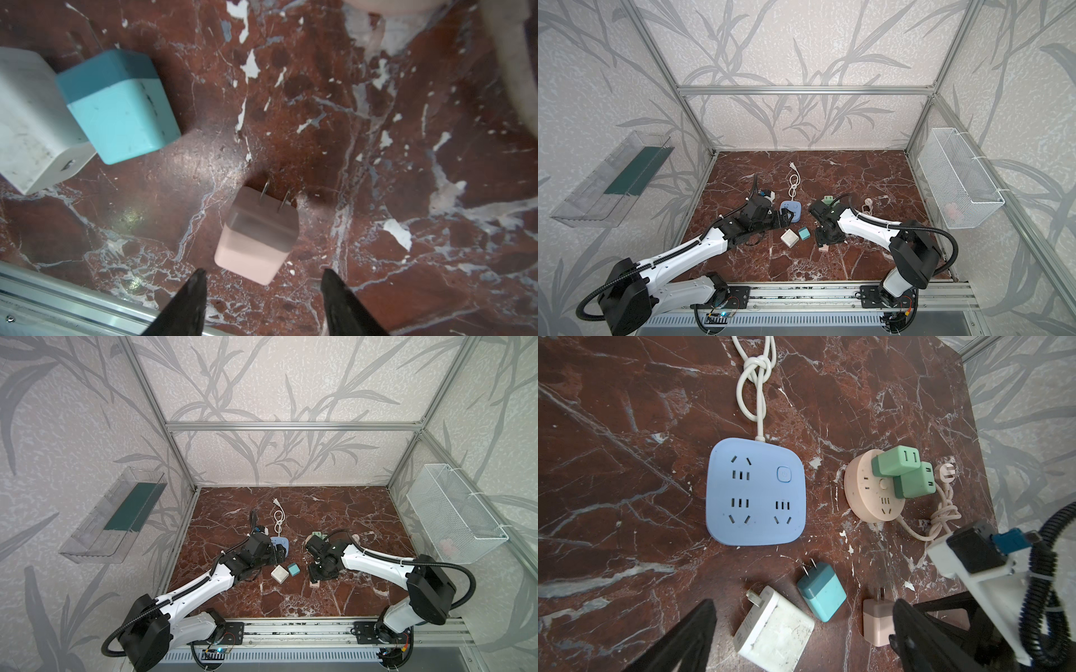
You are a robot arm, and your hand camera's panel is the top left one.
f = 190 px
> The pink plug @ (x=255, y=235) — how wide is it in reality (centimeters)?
4.0 centimeters
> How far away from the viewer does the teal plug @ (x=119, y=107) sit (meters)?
0.090 meters
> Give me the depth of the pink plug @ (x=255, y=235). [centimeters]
10.6 centimeters
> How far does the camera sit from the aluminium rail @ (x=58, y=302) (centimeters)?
20.7 centimeters
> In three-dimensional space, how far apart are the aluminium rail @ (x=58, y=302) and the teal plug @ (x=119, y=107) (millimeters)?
255 millimeters
